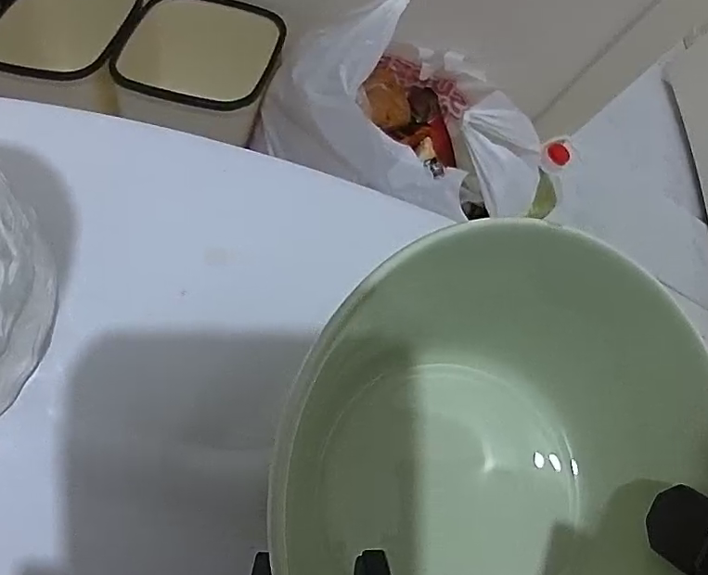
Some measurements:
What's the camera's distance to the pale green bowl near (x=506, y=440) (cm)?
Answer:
15.7 cm
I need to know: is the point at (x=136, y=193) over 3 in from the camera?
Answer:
Yes
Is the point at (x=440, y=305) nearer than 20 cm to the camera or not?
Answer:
Yes
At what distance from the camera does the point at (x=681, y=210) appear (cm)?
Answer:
128.8 cm
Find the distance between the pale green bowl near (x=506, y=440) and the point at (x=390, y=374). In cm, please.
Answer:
4.0 cm
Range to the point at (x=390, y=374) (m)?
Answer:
0.152 m
